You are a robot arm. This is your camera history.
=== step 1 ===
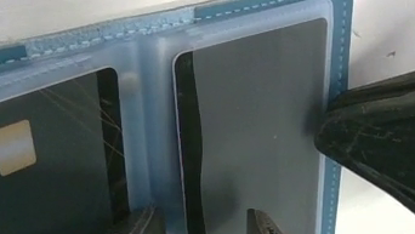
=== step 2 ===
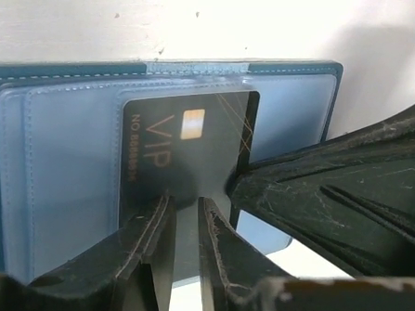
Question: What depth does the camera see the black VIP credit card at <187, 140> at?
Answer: 147 millimeters

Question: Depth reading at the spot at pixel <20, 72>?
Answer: 108 millimeters

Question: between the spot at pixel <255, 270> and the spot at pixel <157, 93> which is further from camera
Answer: The spot at pixel <157, 93>

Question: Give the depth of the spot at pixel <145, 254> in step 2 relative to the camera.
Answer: 93 millimeters

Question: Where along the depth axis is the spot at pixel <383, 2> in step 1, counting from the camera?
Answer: 177 millimeters

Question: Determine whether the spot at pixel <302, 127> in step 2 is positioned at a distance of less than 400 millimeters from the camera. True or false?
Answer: True

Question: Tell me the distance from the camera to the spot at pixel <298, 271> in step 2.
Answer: 257 millimeters

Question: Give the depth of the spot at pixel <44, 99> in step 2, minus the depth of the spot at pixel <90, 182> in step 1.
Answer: -21 millimeters

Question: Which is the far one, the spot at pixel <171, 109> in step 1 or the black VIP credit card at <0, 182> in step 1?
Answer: The spot at pixel <171, 109> in step 1

